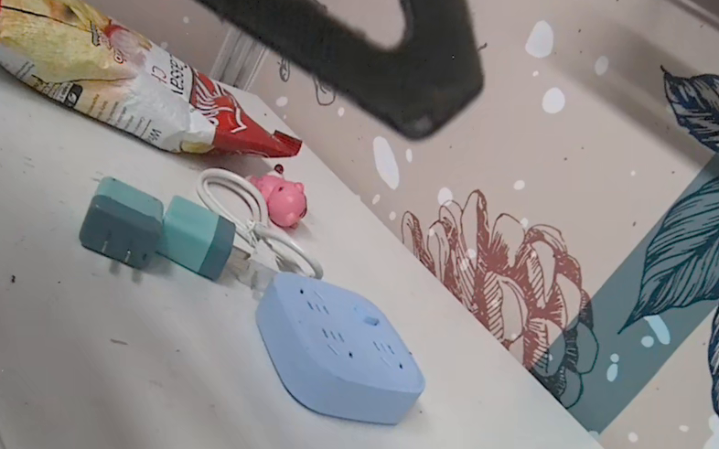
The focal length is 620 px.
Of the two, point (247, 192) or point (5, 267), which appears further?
point (247, 192)

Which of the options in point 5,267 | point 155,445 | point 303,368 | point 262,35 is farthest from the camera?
point 303,368

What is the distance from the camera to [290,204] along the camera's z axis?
1.712 ft

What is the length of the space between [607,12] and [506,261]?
0.24 metres

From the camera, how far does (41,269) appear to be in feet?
1.03

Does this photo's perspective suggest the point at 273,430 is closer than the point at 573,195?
Yes

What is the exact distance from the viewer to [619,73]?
0.62 m

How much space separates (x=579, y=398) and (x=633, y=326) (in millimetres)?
83

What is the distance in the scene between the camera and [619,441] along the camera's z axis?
1.881ft

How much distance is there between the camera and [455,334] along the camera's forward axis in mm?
568

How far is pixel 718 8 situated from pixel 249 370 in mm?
513

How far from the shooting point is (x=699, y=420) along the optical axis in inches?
21.38

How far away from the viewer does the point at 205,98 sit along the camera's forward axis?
1.988 ft

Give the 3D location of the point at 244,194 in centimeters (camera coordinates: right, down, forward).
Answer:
(-9.9, -2.1, 53.4)

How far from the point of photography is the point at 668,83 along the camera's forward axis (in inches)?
23.61

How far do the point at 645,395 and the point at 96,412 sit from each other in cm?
49.9

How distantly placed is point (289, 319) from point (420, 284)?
0.946 feet

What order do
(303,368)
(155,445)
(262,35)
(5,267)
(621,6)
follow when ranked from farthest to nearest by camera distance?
(621,6) → (303,368) → (5,267) → (155,445) → (262,35)

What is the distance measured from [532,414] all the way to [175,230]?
33.4cm

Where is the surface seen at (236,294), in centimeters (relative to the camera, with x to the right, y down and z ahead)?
(-8.2, 4.5, 40.3)

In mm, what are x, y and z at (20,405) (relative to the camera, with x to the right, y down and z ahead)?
(-137, 69, 236)

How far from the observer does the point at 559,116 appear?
25.64 inches

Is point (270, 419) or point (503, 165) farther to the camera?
point (503, 165)
